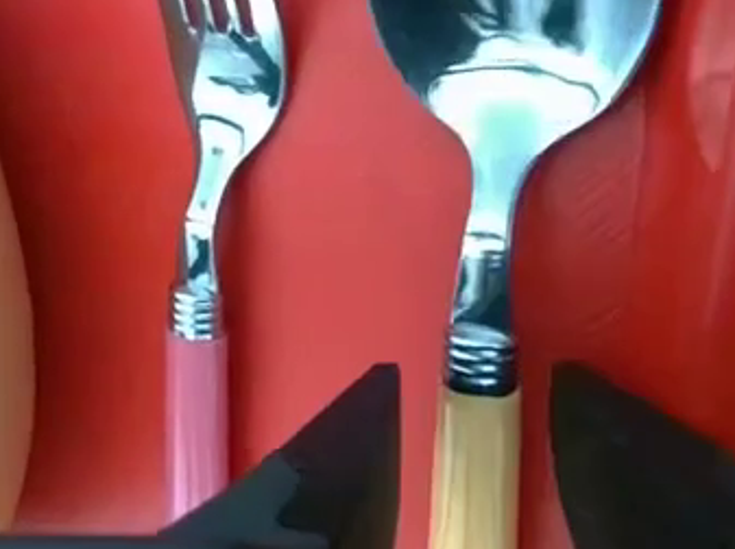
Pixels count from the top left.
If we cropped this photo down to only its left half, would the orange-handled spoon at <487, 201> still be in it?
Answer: No
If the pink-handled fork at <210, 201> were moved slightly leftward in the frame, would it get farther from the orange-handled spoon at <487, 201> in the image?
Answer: Yes
